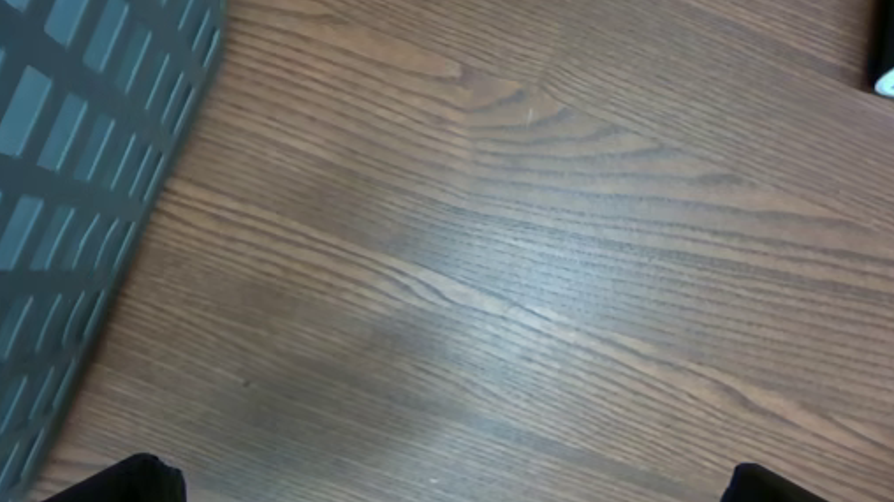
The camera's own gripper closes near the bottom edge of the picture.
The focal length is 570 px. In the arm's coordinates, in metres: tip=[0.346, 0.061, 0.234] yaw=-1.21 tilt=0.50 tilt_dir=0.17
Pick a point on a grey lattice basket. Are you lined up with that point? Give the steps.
Grey lattice basket: at (48, 62)
Where the gripper would land: (403, 358)
Offset right in the picture ≈ -0.109 m
Offset up in the picture ≈ 0.101 m
Picture right, in the arm's axes = (cos(yaw), sin(yaw)) = (cos(-1.21), sin(-1.21)) = (0.353, -0.936)
Picture up, in the arm's axes = (-sin(yaw), cos(yaw)) = (0.936, 0.353)
Move = offset right × picture right + offset up × picture up = -0.109 × (0.353, -0.936) + 0.101 × (0.936, 0.353) = (0.056, 0.138) m
Target = tip + move = (0.346, 0.061) + (0.056, 0.138) = (0.402, 0.199) m
Length of the move = √(0.056² + 0.138²) = 0.149 m
Lined up (within 0.02 m)? 0.149 ≥ 0.02, so no
